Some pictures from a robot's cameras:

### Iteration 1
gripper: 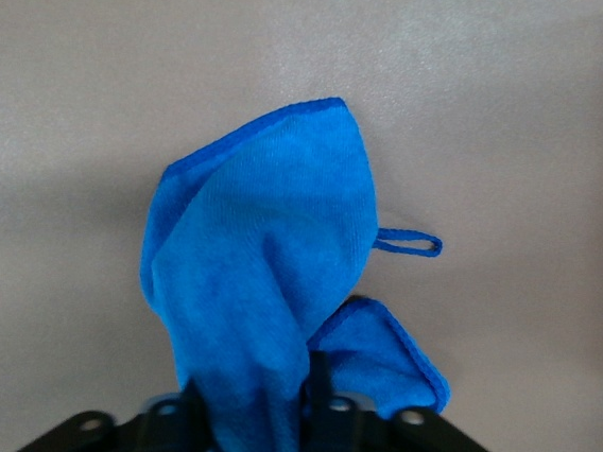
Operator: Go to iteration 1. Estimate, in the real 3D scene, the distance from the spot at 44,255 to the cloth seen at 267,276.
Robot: ~0.113 m
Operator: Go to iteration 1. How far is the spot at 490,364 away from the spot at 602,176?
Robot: ~0.104 m

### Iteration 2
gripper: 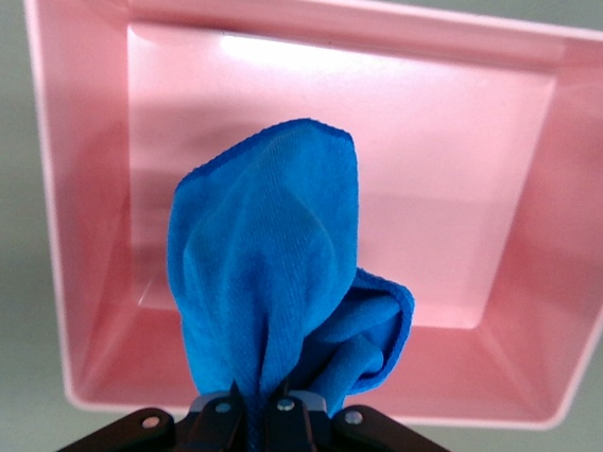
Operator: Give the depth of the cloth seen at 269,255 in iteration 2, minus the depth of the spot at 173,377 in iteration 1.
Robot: -0.062 m
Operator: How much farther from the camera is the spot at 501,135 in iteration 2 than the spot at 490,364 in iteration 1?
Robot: 0.096 m
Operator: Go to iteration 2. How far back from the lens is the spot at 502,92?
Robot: ~0.293 m
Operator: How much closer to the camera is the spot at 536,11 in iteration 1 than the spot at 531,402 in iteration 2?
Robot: 0.118 m
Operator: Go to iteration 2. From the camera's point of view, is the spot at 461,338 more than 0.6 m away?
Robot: no
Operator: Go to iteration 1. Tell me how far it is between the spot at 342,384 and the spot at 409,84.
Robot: ~0.132 m
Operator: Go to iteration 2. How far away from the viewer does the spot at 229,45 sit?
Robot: ~0.267 m
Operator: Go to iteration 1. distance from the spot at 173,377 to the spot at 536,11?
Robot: ~0.229 m
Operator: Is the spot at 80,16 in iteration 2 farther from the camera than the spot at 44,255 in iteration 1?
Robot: yes
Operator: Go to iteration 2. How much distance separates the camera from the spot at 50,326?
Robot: ~0.333 m
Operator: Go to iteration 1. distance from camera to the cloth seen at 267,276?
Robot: ~0.131 m
